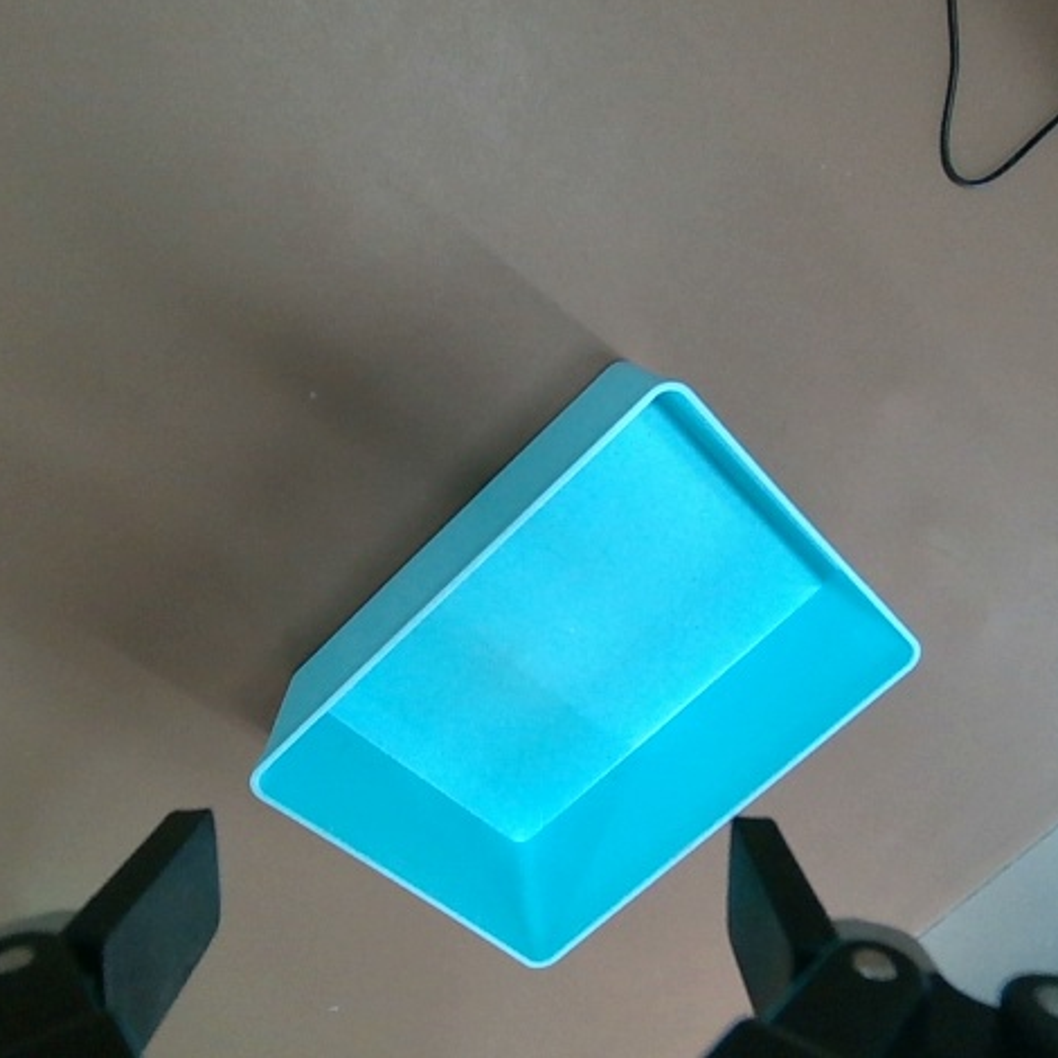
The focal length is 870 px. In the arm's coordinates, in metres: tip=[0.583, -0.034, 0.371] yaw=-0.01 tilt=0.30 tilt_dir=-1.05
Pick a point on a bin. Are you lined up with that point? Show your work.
Bin: pixel (590, 674)
Going straight down, the gripper lands at: (415, 393)
Error right in the picture ~ 0.108 m
Error up in the picture ~ -0.200 m
Picture right, in the arm's axes = (cos(yaw), sin(yaw)) = (cos(-0.01), sin(-0.01)) = (1.000, -0.010)
Picture up, in the arm's axes = (-sin(yaw), cos(yaw)) = (0.010, 1.000)
Move = error right * picture right + error up * picture up = 0.108 * (1.000, -0.010) + (-0.200) * (0.010, 1.000) = (0.106, -0.201) m
Goal = tip + move = (0.583, -0.034) + (0.106, -0.201) = (0.689, -0.235) m
Length of the move = sqrt(0.106**2 + (-0.201)**2) = 0.227 m
Lined up (within 0.02 m)? 0.227 >= 0.02, so no
